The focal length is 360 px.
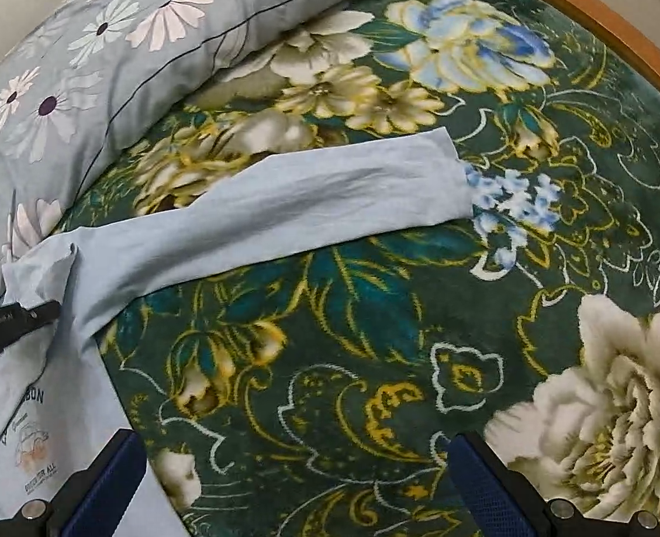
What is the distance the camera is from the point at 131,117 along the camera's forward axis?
324 mm

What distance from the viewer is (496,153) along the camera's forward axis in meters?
0.269

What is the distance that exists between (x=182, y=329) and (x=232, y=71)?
0.940 feet

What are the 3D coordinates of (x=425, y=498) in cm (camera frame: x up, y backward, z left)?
(-15.0, -20.0, -6.9)

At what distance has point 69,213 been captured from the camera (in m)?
0.339

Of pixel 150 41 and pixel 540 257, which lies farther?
pixel 150 41

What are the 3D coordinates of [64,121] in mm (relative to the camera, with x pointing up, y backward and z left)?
(194, -321, 308)

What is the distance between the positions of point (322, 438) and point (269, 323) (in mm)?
90

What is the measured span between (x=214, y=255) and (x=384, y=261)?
0.429 ft

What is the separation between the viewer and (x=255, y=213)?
26.6cm

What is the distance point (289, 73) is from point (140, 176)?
18.7 cm

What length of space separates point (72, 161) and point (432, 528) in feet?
1.591

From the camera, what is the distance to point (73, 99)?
0.325 m

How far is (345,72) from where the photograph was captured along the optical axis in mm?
323

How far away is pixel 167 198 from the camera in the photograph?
310mm

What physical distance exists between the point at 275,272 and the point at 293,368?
73mm

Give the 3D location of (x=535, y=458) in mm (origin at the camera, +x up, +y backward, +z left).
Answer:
(-122, -193, -146)

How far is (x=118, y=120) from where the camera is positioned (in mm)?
320

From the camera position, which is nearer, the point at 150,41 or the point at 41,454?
the point at 41,454

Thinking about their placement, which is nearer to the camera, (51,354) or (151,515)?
(151,515)

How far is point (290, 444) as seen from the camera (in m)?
0.226
